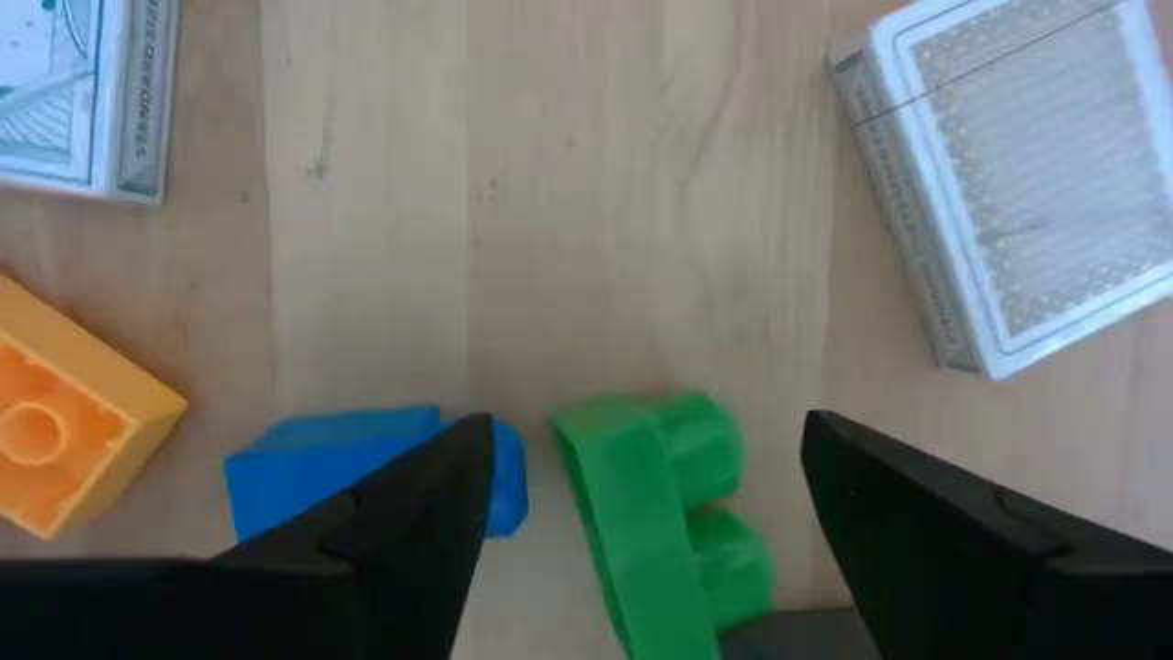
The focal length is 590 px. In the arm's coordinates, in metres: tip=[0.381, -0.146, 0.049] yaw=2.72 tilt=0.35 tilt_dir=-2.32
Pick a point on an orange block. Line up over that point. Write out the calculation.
Orange block: at (66, 431)
Spot straight below the gripper: (630, 419)
Offset right in the picture ~ -0.115 m
Offset up in the picture ~ -0.003 m
Picture right, in the arm's axes = (cos(yaw), sin(yaw)) = (cos(2.72), sin(2.72)) = (-0.912, 0.409)
Picture up, in the arm's axes = (-sin(yaw), cos(yaw)) = (-0.409, -0.912)
Move = offset right * picture right + offset up * picture up = -0.115 * (-0.912, 0.409) + (-0.003) * (-0.409, -0.912) = (0.106, -0.044) m
Goal = tip + move = (0.381, -0.146) + (0.106, -0.044) = (0.487, -0.190) m
Distance to move = sqrt(0.106**2 + (-0.044)**2) = 0.115 m
Lined up already (within 0.02 m)? 0.115 >= 0.02, so no
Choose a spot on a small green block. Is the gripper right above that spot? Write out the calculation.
Small green block: at (664, 514)
Spot straight below the gripper: (630, 419)
Offset right in the picture ~ 0.008 m
Offset up in the picture ~ -0.020 m
Picture right, in the arm's axes = (cos(yaw), sin(yaw)) = (cos(2.72), sin(2.72)) = (-0.912, 0.409)
Picture up, in the arm's axes = (-sin(yaw), cos(yaw)) = (-0.409, -0.912)
Move = offset right * picture right + offset up * picture up = 0.008 * (-0.912, 0.409) + (-0.020) * (-0.409, -0.912) = (0.001, 0.022) m
Goal = tip + move = (0.381, -0.146) + (0.001, 0.022) = (0.382, -0.124) m
Distance to move = sqrt(0.001**2 + 0.022**2) = 0.022 m
Lined up (within 0.02 m)? 0.022 >= 0.02, so no
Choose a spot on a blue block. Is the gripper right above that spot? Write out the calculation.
Blue block: at (339, 466)
Spot straight below the gripper: (630, 419)
Offset right in the picture ~ -0.059 m
Offset up in the picture ~ -0.009 m
Picture right, in the arm's axes = (cos(yaw), sin(yaw)) = (cos(2.72), sin(2.72)) = (-0.912, 0.409)
Picture up, in the arm's axes = (-sin(yaw), cos(yaw)) = (-0.409, -0.912)
Move = offset right * picture right + offset up * picture up = -0.059 * (-0.912, 0.409) + (-0.009) * (-0.409, -0.912) = (0.057, -0.016) m
Goal = tip + move = (0.381, -0.146) + (0.057, -0.016) = (0.438, -0.162) m
Distance to move = sqrt(0.057**2 + (-0.016)**2) = 0.059 m
Lined up (within 0.02 m)? 0.059 >= 0.02, so no
